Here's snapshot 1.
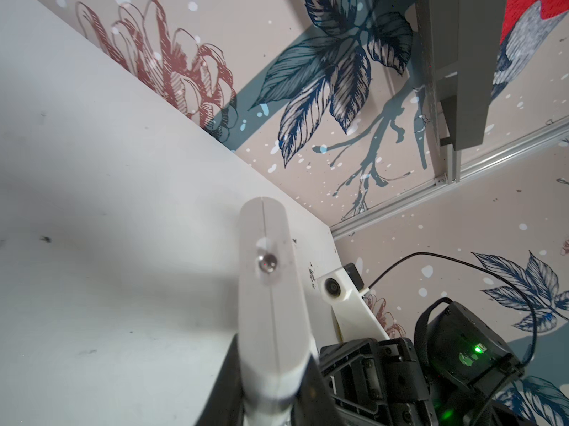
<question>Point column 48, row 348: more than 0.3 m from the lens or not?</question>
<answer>No</answer>
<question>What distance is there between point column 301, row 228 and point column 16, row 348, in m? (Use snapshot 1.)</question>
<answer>Roughly 0.564 m</answer>
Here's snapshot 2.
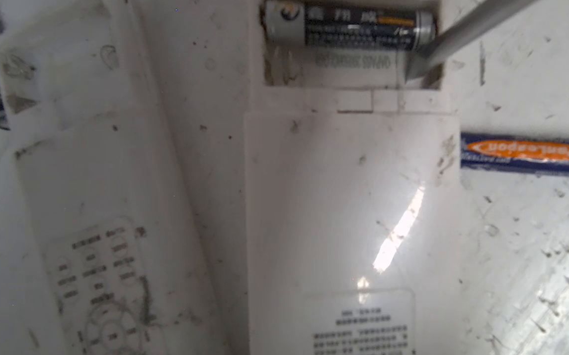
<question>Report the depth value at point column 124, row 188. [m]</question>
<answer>Roughly 0.114 m</answer>
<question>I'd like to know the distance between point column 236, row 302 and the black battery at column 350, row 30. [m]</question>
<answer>Roughly 0.088 m</answer>
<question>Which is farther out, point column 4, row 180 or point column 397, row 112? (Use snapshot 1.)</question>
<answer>Point column 397, row 112</answer>
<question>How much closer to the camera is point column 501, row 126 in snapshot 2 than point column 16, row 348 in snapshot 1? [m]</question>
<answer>0.056 m</answer>
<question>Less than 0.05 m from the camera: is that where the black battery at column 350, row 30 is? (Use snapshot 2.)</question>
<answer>No</answer>
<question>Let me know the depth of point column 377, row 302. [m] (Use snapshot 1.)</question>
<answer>Roughly 0.815 m</answer>
